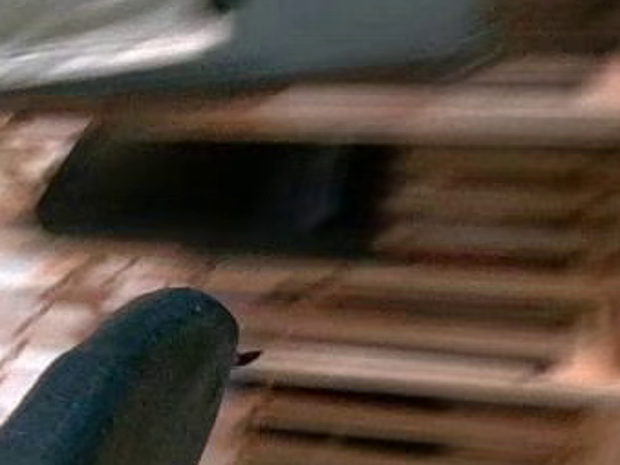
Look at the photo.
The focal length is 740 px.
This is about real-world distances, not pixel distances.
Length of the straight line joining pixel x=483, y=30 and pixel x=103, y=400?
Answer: The distance separating pixel x=483, y=30 and pixel x=103, y=400 is roughly 0.276 meters.
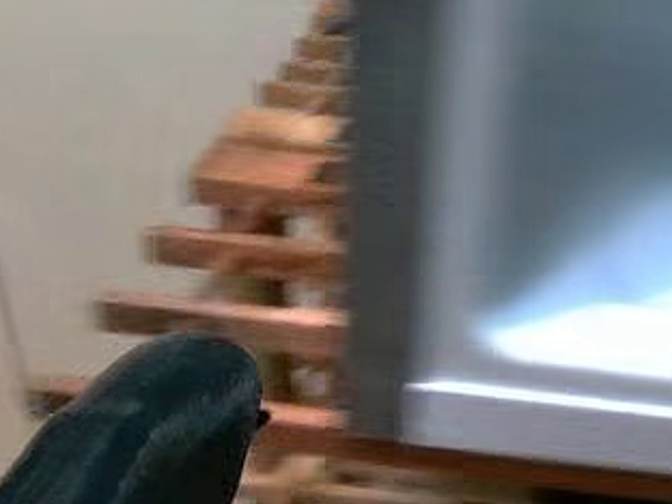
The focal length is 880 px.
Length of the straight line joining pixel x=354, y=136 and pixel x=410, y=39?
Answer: The distance separating pixel x=354, y=136 and pixel x=410, y=39 is roughly 0.025 meters.
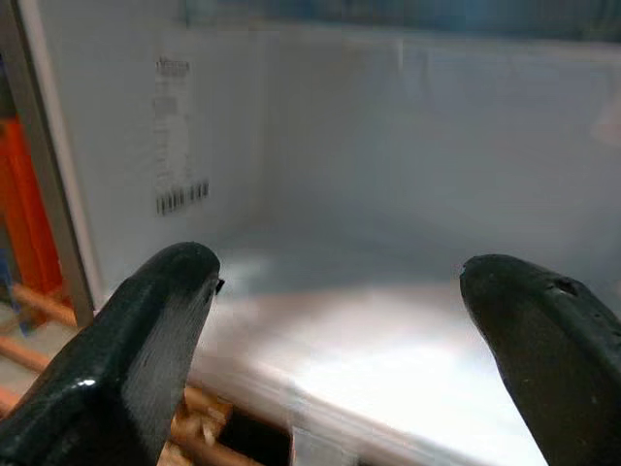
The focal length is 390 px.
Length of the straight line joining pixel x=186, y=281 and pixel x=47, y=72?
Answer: The distance separating pixel x=186, y=281 and pixel x=47, y=72 is roughly 0.207 meters.
